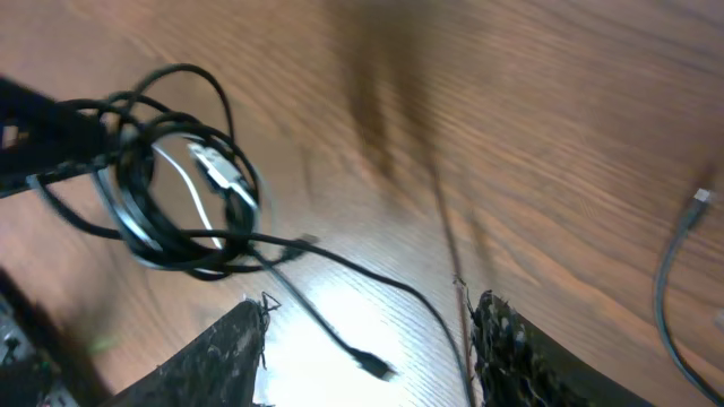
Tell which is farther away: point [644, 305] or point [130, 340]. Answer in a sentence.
Point [130, 340] is further away.
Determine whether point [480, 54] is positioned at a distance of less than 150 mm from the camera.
no
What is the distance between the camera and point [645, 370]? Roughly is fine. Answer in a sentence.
That's 259 mm.
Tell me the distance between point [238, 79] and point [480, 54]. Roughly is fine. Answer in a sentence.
It comes to 262 mm.
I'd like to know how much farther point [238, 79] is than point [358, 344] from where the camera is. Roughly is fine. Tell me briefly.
Roughly 81 mm farther from the camera.
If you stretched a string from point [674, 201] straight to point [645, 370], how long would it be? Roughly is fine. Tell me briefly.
Close to 122 mm.
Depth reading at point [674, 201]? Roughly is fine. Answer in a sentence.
That's 263 mm.
